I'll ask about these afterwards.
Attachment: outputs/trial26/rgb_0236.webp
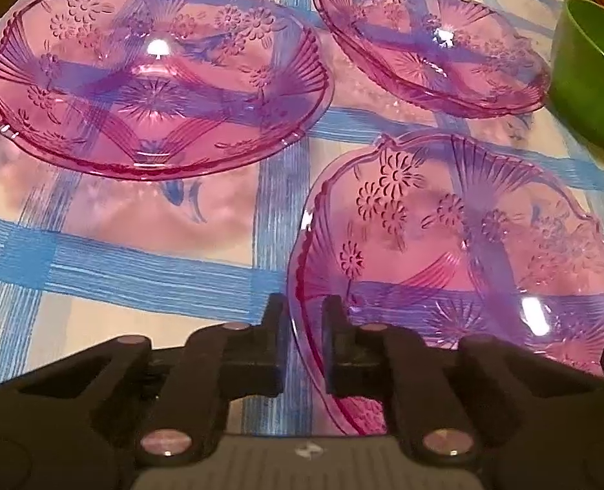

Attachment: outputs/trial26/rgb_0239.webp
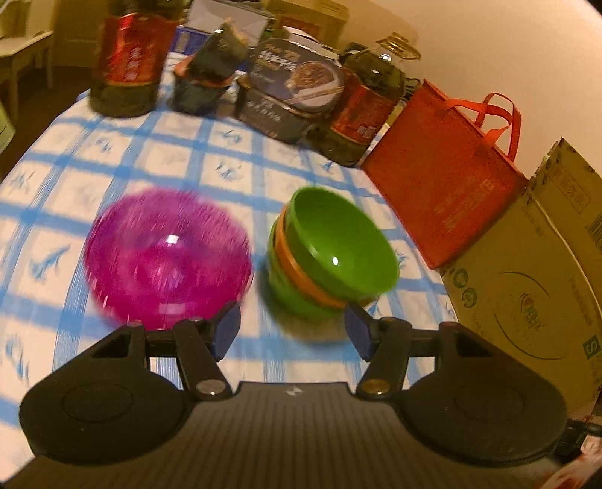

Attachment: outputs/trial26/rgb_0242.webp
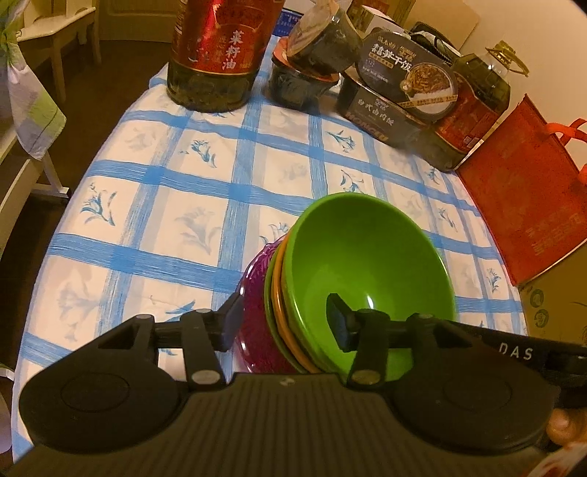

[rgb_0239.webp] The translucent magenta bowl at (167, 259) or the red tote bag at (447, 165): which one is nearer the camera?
The translucent magenta bowl.
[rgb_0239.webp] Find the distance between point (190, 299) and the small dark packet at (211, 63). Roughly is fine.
~43 centimetres.
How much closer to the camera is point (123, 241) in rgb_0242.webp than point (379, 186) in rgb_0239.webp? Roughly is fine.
41 centimetres.
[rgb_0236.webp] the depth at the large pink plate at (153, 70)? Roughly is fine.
~27 centimetres.
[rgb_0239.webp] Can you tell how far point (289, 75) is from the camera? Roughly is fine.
~52 centimetres.
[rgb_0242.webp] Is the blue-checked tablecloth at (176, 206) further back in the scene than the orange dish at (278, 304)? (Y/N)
Y.
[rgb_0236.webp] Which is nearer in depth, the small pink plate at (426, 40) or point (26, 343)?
Point (26, 343).
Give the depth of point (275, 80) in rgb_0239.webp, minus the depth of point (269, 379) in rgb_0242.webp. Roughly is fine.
46 centimetres.
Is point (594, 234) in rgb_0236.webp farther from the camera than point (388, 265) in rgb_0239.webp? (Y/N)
N.
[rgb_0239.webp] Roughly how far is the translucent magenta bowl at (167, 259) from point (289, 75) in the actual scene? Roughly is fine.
~45 centimetres.
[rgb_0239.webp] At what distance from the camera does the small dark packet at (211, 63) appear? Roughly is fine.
~45 centimetres.
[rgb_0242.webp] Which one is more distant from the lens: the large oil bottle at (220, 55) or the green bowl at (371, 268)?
The large oil bottle.
